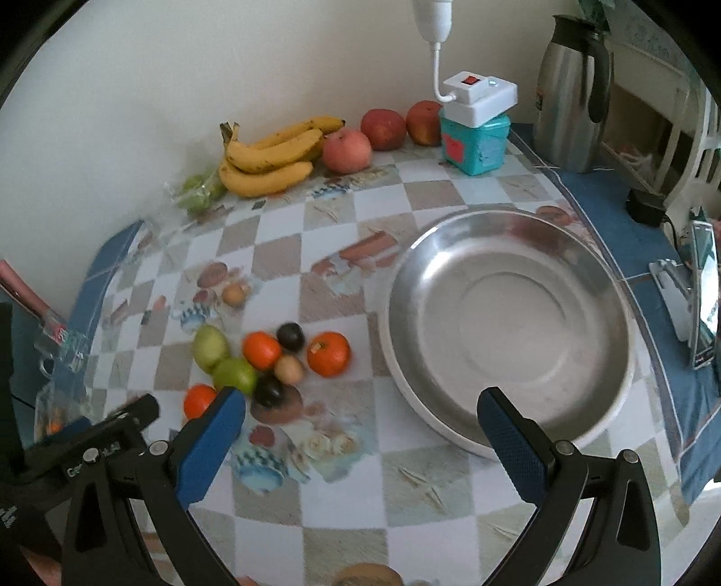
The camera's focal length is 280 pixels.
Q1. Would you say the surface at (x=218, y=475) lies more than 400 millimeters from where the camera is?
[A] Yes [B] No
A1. B

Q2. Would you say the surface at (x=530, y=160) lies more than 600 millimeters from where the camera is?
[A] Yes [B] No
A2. B

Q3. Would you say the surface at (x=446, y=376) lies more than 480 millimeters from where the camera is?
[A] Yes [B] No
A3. B

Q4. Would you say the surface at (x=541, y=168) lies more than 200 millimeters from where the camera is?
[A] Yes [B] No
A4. A

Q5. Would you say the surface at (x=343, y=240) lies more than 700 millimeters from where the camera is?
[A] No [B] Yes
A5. A

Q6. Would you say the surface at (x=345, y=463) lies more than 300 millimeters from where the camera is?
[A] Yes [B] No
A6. B

